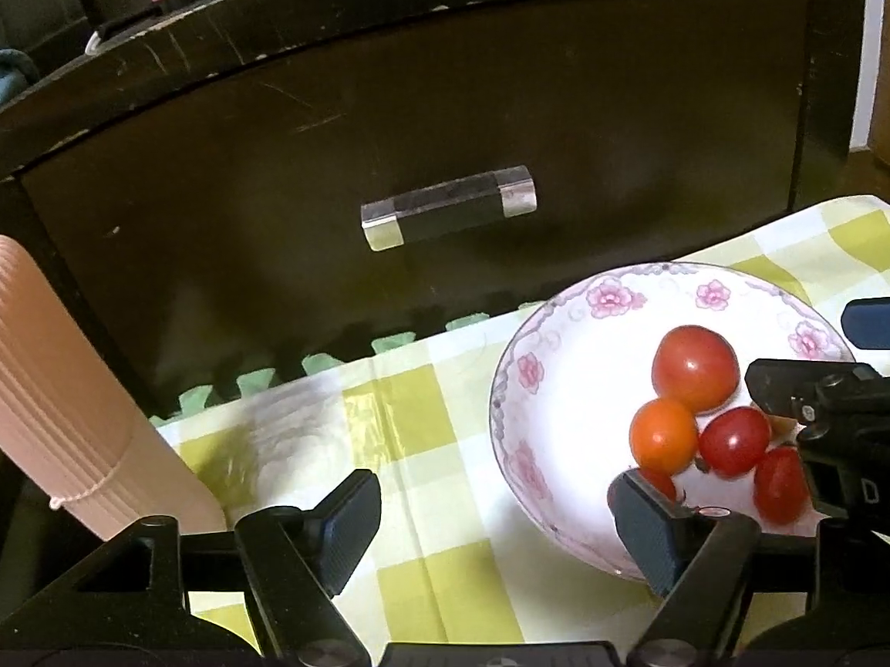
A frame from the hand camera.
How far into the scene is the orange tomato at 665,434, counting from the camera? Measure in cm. I'd say 24.2 cm.
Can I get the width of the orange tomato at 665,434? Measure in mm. I'd estimate 31 mm.
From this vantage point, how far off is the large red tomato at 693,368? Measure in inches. Close to 10.0 in.
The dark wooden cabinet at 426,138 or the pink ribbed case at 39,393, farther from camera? That would be the dark wooden cabinet.
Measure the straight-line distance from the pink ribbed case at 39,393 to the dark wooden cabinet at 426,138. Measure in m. Around 0.210 m.
